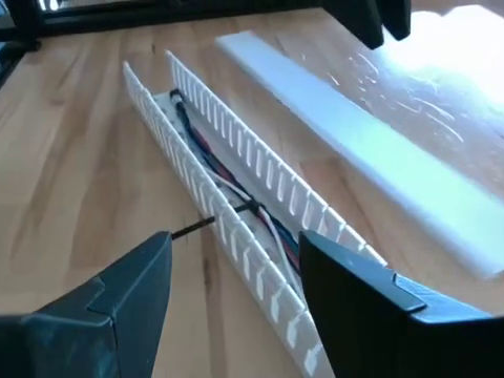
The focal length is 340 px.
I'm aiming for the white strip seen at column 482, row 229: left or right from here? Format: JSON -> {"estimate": "right"}
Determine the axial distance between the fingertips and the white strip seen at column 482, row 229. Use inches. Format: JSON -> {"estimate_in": 4.0}
